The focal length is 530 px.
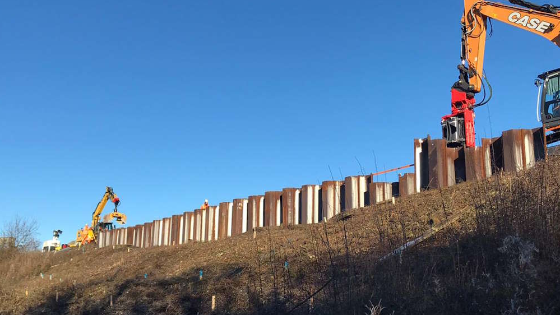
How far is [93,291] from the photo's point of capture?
41.9 ft

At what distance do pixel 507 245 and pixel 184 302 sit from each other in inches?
206

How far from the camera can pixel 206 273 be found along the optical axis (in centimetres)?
1047

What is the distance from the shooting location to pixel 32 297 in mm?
14965

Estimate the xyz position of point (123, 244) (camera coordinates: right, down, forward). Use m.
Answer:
(-9.87, 5.47, 33.38)

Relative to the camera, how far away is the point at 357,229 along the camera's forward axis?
10.8 metres

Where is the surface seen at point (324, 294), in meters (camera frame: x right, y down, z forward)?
(0.54, 1.64, 6.33)

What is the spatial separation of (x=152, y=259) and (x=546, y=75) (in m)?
12.8

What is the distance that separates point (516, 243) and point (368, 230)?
15.5 feet

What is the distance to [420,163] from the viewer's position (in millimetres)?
14418

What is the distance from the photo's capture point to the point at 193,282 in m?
10.1

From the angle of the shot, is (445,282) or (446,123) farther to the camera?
(446,123)

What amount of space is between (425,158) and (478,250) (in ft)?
27.8

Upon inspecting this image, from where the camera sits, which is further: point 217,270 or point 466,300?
point 217,270

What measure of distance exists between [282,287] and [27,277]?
65.7 feet

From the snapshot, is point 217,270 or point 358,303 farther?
point 217,270

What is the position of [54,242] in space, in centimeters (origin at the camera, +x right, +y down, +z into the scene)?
(-2052, 772, 4798)

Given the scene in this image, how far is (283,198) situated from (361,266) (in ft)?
36.1

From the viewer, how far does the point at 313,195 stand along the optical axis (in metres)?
16.6

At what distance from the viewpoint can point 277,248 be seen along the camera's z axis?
1075cm

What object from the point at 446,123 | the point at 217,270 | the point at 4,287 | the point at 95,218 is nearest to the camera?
the point at 217,270

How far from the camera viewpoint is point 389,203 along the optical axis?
12.8 metres

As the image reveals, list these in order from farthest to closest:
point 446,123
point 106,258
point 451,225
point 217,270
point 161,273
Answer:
1. point 106,258
2. point 446,123
3. point 161,273
4. point 217,270
5. point 451,225
